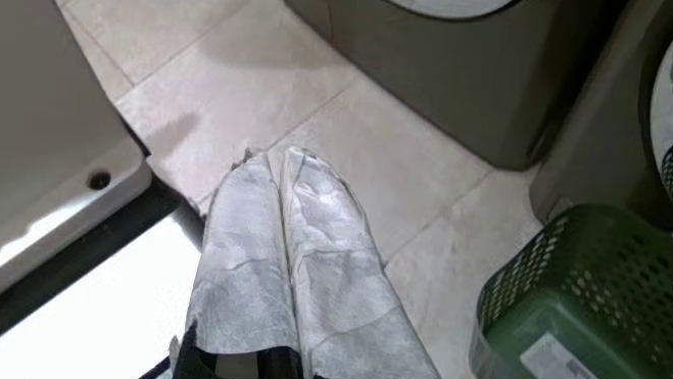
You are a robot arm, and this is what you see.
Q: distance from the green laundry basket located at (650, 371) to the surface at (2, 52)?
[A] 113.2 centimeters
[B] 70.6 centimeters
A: A
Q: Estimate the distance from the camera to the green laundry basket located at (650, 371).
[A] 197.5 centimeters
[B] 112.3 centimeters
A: B
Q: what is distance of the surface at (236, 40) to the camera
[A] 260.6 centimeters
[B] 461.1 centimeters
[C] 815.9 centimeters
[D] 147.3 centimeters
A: D
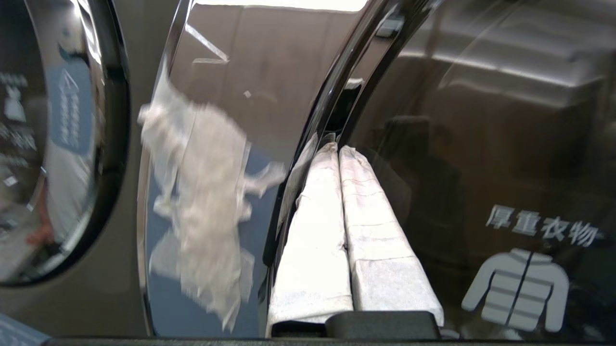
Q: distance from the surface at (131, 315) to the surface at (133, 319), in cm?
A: 0.7 centimeters
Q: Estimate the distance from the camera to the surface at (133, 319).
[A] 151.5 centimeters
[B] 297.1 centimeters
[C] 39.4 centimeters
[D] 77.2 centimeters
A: C
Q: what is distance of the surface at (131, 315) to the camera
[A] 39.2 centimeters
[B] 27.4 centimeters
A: A
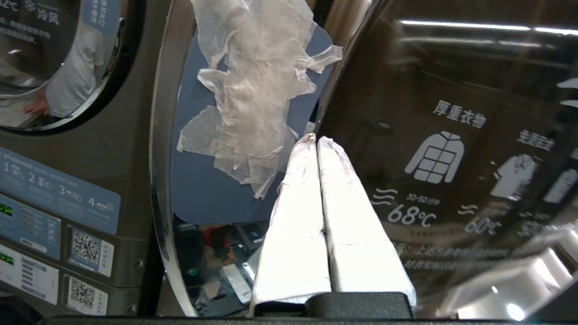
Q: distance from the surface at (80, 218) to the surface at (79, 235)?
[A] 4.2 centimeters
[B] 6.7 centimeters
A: A
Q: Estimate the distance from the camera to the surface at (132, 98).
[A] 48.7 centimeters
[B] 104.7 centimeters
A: A
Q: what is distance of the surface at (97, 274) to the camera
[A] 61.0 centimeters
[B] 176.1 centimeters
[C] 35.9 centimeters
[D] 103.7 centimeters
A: A
